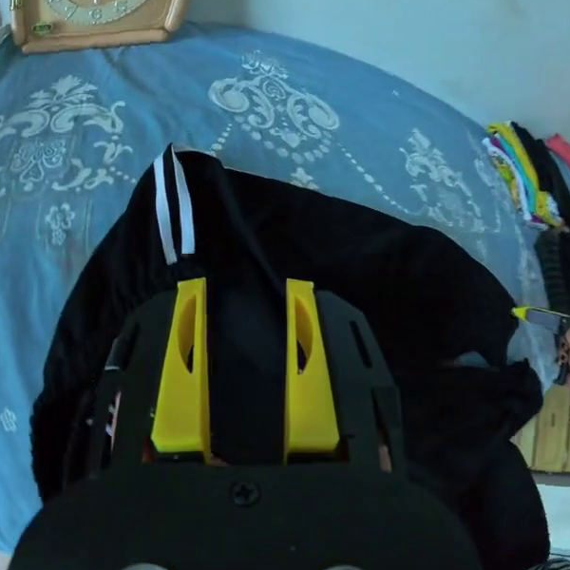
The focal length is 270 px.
Which one is closer to the lens, the point at x=219, y=516 or the point at x=32, y=326, in this image?
=> The point at x=219, y=516
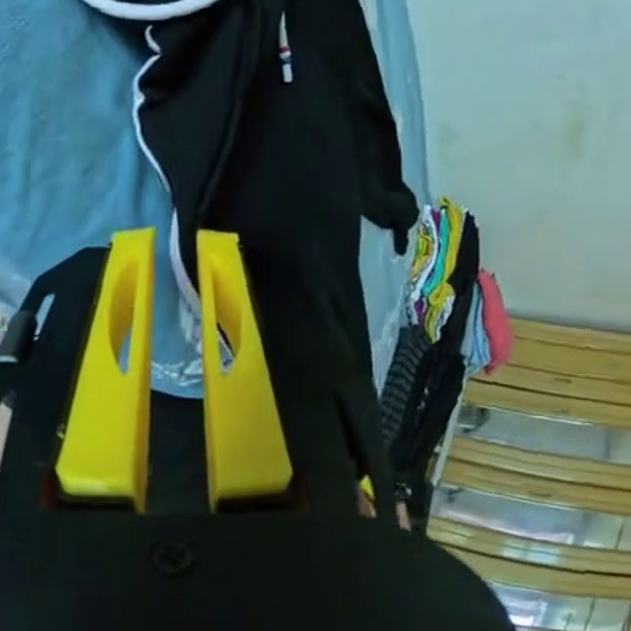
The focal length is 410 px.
Which one is closer to the lens, the point at x=536, y=360 or the point at x=402, y=29, in this image?
=> The point at x=402, y=29
